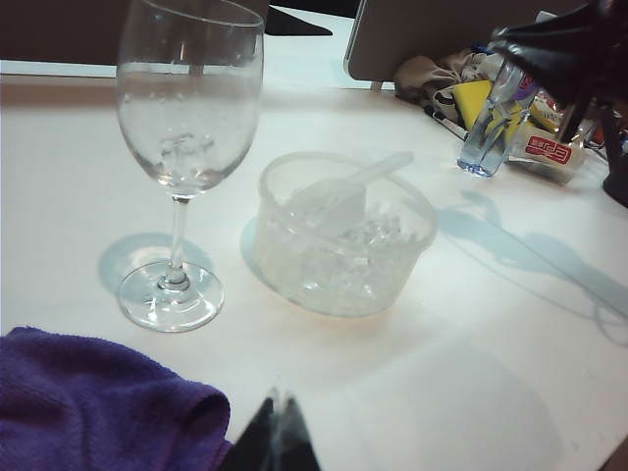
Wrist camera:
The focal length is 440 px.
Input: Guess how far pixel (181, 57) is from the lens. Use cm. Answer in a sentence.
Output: Looking through the camera, pixel (181, 57) is about 20.8 centimeters away.
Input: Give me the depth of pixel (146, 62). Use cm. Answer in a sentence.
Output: The image puts pixel (146, 62) at a depth of 20.9 centimeters.
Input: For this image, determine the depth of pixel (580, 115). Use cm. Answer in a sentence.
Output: Along the camera's viewing axis, pixel (580, 115) is 39.3 centimeters out.
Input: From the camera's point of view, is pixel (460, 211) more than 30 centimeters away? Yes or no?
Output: Yes
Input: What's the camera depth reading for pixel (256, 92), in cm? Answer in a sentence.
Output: The camera's distance to pixel (256, 92) comes out to 23.3 centimeters.
